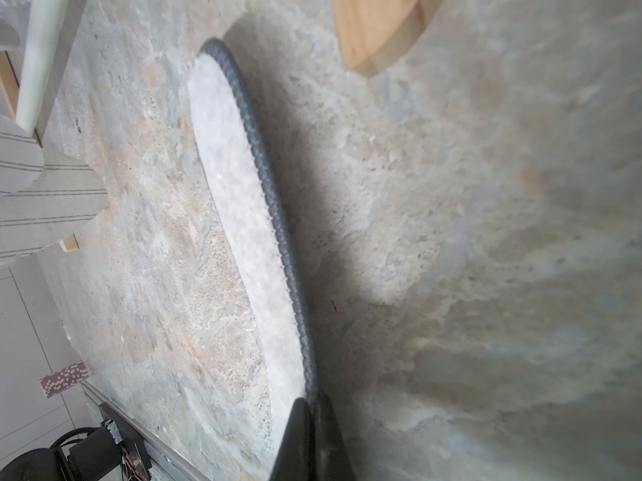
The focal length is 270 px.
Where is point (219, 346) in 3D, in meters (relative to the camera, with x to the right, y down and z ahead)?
(-0.068, 0.066, 0.172)

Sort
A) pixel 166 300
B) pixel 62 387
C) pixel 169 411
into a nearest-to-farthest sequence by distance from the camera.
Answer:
pixel 166 300 < pixel 169 411 < pixel 62 387

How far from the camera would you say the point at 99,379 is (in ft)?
1.53

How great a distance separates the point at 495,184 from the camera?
0.233ft

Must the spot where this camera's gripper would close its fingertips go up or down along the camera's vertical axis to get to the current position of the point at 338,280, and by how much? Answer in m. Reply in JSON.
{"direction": "up", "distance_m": 0.041}

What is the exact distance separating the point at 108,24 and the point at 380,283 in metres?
0.21

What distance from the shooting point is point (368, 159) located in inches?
3.43

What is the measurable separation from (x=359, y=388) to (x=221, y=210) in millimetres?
97

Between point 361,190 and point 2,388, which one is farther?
point 2,388

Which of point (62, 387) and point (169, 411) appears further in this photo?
point (62, 387)

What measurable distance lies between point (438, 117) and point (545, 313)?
0.05 meters

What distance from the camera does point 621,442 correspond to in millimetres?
68

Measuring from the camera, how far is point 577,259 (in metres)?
0.07

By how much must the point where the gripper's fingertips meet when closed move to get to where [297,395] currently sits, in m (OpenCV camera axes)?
(-0.006, 0.010, 0.027)

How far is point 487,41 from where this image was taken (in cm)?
6.6

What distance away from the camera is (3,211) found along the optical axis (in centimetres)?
15.7

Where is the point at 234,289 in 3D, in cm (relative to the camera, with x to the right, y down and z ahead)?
(-4.8, 2.6, 14.6)

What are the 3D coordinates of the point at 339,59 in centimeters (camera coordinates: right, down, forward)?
(0.5, -5.1, 8.5)

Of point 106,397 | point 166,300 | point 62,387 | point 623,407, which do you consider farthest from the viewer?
point 62,387

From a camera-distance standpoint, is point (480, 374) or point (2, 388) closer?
point (480, 374)

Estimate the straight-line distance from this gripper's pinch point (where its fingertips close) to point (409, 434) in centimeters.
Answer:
4.2

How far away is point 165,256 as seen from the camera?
18.7cm

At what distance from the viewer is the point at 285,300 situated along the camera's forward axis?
107 mm

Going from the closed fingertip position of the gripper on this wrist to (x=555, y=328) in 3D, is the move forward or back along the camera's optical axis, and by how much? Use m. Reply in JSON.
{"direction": "back", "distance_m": 0.022}

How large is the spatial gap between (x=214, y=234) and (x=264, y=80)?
7.8 centimetres

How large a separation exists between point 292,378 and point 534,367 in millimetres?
88

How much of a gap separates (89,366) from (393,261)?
66.4 cm
